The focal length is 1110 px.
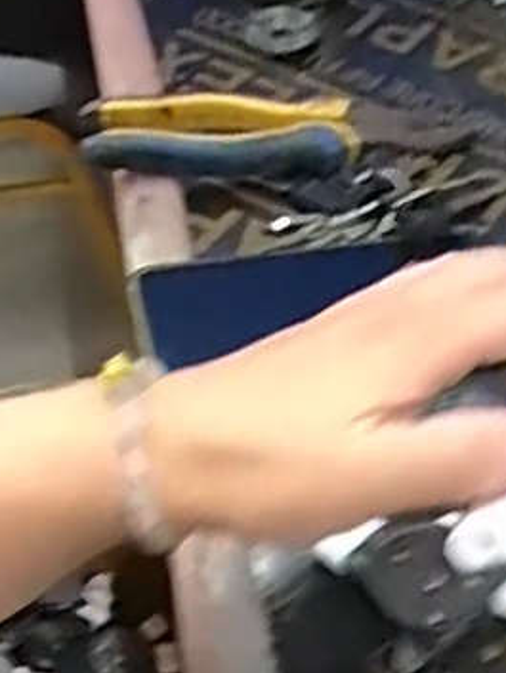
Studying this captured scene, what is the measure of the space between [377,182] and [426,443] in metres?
0.266

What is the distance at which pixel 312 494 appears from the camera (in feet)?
1.009

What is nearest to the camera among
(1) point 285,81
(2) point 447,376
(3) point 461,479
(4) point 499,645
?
(3) point 461,479

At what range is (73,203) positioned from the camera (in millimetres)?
1529

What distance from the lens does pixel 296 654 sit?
416 mm

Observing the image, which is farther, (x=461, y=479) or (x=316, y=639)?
(x=316, y=639)

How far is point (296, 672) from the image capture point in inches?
16.23

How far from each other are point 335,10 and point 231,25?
62mm

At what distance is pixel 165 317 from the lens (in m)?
0.518

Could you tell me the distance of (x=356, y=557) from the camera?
1.343 feet

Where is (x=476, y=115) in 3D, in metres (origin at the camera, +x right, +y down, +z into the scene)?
(0.120, -0.119, 0.612)

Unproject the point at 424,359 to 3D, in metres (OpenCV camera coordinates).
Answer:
(0.049, 0.007, 0.318)

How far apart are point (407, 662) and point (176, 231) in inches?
9.77

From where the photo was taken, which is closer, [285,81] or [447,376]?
[447,376]

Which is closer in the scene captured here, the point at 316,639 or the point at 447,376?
the point at 447,376

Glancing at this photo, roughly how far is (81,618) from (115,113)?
0.423 meters

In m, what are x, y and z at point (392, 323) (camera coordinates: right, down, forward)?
(0.041, -0.004, 0.329)

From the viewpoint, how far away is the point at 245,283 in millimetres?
525

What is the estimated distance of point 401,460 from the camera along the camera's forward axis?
0.296 m

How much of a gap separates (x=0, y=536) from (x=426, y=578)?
6.02 inches

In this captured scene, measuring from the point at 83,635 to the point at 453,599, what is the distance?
0.495m

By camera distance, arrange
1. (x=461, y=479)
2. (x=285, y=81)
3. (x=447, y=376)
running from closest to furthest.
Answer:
(x=461, y=479)
(x=447, y=376)
(x=285, y=81)

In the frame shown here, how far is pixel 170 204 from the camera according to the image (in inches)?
21.64
